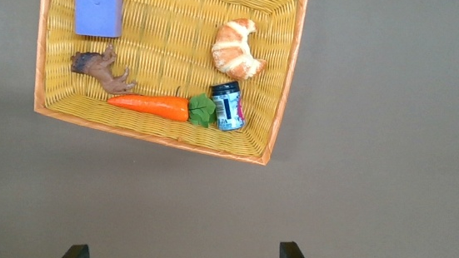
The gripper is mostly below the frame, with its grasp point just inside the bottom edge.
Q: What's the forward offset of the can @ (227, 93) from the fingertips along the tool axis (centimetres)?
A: 38 centimetres
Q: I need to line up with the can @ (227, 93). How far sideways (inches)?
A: right 2 inches
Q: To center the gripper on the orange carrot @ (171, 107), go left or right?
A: left
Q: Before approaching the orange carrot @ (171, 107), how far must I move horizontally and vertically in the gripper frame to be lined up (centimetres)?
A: left 5 centimetres / up 5 centimetres
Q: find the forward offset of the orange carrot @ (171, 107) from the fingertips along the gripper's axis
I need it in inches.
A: 15 inches
